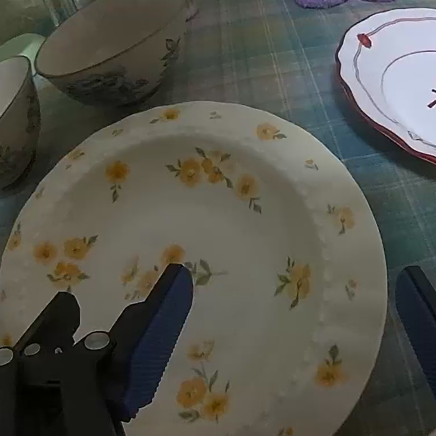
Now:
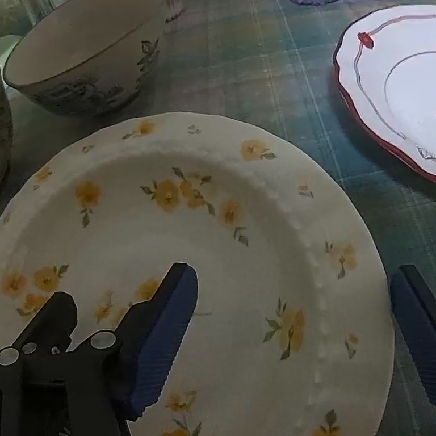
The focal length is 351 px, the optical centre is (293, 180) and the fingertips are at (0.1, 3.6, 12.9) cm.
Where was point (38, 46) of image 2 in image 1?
[67, 42]
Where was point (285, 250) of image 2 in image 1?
[294, 214]
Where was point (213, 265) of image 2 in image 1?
[229, 231]
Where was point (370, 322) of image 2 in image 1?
[367, 270]
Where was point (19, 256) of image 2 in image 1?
[51, 227]
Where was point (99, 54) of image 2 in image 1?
[129, 49]
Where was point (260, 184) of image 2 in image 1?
[272, 159]
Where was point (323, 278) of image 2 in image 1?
[326, 235]
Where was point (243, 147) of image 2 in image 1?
[258, 129]
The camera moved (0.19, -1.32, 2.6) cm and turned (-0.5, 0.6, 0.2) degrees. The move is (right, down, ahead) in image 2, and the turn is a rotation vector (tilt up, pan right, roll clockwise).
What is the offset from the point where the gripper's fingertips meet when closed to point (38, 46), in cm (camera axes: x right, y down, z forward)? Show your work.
Same point in image 1: (67, 42)
Lens distortion: too large to triangulate
Estimated depth ≈ 19.6 cm
Right of the camera ≈ -18.9 cm
Down from the camera ≈ -10.0 cm
Offset = (right, down, depth) - fingertips = (-18.9, -10.0, 19.6) - (0.1, 3.6, 12.9) = (-19.0, -13.6, 6.7) cm
Between the fingers? no
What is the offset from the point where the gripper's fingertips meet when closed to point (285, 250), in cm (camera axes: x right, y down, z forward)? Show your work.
Same point in image 1: (294, 214)
Lens distortion: small
Without the rotation = (294, 214) rotated by (0.5, -0.6, -0.2) degrees = (290, 211)
Parallax in y = 211 - 250 = -39 px
Pixels from centre = 211 - 180 = 31 px
Depth = (focal length · move down - pixels from centre · move ahead) / parallax = (351 · (-1.32) - 31 · 2.6) / (-39) = (-463.32 - 80.6) / (-39) = -543.92 / (-39) = 13.9 cm
Right of the camera = (x - centre x) · depth / focal length = (285 - 293) · 13.9 / 351 = -0.3 cm
Down from the camera = (y - centre y) · depth / focal length = (250 - 180) · 13.9 / 351 = 2.8 cm
Offset = (right, down, depth) - fingertips = (-0.3, 2.8, 13.9) - (0.1, 3.6, 12.9) = (-0.4, -0.8, 1.0) cm
Between the fingers? maybe
